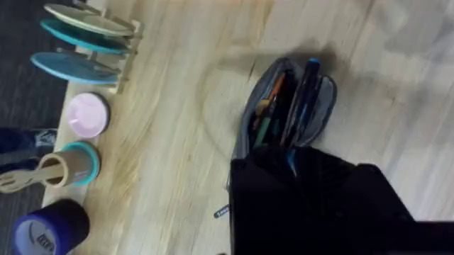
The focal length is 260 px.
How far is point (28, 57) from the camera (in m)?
1.383
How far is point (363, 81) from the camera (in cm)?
37.7
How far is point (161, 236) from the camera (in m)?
0.468
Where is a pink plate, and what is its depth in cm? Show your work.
Location: (87, 112)
Opposite edges: (76, 96), (99, 133)
Apparent size = sqrt((99 - 76)^2 + (133 - 96)^2) = 44 px
Actual size: about 7.6 cm
Depth = focal length * actual size / apparent size = 260 * 7.6 / 44 = 44.9 cm
